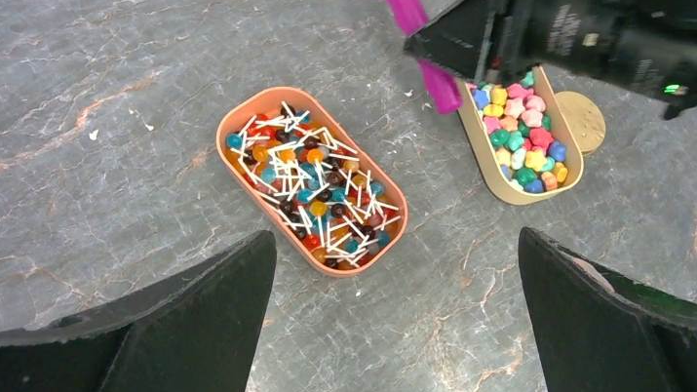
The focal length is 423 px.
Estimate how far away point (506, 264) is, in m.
0.434
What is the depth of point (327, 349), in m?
0.372
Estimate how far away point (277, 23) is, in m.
0.473
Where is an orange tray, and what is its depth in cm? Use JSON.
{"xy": [221, 141], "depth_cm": 38.1}
